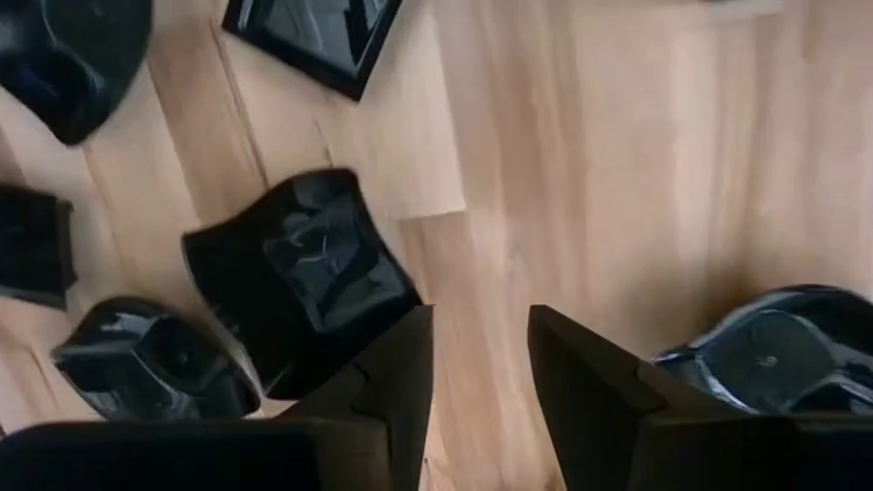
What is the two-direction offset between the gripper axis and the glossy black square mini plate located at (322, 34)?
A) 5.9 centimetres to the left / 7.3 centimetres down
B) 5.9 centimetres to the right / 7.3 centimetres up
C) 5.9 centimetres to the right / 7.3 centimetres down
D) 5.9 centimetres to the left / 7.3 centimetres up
D
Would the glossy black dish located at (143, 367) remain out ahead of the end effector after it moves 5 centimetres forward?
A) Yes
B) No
A
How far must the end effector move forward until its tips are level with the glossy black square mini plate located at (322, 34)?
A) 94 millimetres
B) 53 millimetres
A
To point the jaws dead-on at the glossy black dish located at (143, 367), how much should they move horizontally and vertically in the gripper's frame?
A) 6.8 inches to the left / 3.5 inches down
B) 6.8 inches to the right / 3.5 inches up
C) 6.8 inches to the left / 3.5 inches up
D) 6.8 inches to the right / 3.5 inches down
A
